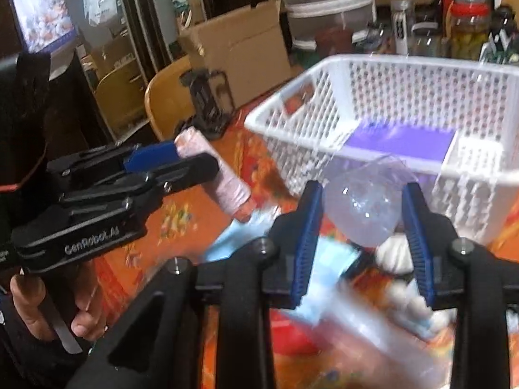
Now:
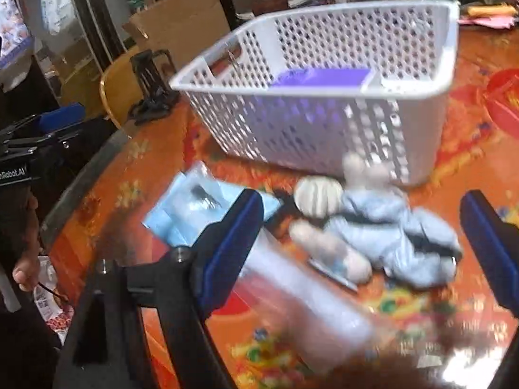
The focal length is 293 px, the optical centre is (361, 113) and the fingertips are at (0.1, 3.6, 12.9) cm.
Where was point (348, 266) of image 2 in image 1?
[431, 323]
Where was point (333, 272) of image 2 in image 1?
[414, 326]
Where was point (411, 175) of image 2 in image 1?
[484, 238]
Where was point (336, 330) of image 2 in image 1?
[412, 377]
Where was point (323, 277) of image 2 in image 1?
[401, 330]
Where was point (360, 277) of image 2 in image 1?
[439, 331]
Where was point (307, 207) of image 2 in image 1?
[388, 263]
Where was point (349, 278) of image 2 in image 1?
[429, 332]
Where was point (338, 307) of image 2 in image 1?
[416, 357]
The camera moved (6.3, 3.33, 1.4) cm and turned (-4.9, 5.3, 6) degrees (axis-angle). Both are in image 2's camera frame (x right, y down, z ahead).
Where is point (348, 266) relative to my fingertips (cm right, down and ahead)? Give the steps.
In image 1: (431, 323)
Lens distortion: too large to triangulate
Depth ≈ 18.2 cm
Right of the camera ≈ -0.9 cm
Down from the camera ≈ 10.5 cm
Offset = (right, down, depth) − fingertips = (-0.9, 10.5, 18.2) − (0.1, 3.6, 12.9) = (-1.0, 6.9, 5.3) cm
Would closing now pinch that exact spot? no
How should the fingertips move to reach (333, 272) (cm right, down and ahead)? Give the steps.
In image 1: (414, 326)
Lens distortion: too large to triangulate
Depth ≈ 18.8 cm
Right of the camera ≈ -2.1 cm
Down from the camera ≈ 11.4 cm
Offset = (right, down, depth) − fingertips = (-2.1, 11.4, 18.8) − (0.1, 3.6, 12.9) = (-2.2, 7.8, 5.9) cm
Would closing now pinch that exact spot? no
